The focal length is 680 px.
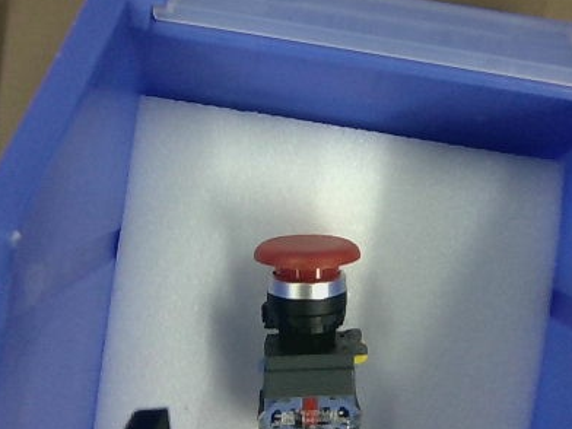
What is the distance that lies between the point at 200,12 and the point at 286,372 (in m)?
0.13

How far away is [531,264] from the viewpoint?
270 millimetres

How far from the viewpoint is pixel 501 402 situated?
27.4 cm

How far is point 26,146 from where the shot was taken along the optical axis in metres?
0.18

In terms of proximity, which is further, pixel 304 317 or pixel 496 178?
pixel 496 178

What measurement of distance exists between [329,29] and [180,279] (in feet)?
0.37

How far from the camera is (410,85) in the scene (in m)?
0.23

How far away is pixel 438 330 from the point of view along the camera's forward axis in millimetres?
273

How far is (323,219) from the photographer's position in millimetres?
269

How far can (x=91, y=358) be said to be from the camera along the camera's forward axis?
0.25 meters

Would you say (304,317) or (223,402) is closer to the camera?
(304,317)

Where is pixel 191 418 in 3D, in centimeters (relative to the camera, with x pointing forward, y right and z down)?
(27.3, -3.7, 7.9)

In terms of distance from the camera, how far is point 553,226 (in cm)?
26.9

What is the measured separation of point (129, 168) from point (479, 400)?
16.7 cm

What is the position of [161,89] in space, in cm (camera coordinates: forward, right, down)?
(25.9, -4.7, -4.8)

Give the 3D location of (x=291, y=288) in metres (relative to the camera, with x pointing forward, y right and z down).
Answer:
(0.239, 0.002, 0.026)

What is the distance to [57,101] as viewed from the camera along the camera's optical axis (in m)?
0.19

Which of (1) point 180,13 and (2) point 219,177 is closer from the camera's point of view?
(1) point 180,13

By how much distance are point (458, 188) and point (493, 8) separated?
0.291ft

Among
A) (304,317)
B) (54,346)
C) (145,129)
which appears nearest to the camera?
(54,346)

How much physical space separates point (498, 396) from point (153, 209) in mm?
156

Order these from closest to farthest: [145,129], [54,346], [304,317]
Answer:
[54,346], [304,317], [145,129]

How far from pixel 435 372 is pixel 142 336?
0.12 meters
